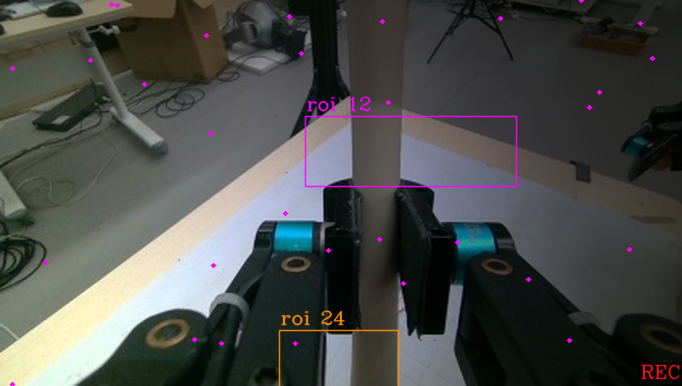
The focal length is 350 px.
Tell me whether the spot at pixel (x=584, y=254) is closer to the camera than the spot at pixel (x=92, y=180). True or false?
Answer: True
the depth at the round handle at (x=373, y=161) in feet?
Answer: Its depth is about 0.3 feet.
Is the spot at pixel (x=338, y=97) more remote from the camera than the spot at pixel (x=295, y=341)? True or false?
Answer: True
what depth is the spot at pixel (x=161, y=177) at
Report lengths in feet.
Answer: Approximately 5.0 feet.
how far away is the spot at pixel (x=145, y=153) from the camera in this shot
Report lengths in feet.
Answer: The camera is 5.4 feet from the spot at pixel (x=145, y=153).
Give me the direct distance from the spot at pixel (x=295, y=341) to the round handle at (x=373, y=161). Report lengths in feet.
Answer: Approximately 0.2 feet.
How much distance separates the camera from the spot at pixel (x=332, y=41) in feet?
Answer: The depth is 4.5 feet.
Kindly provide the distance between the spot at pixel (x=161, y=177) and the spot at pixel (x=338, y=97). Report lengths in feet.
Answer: It's about 2.8 feet.
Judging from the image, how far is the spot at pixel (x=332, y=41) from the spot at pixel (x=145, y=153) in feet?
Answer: Just about 3.4 feet.
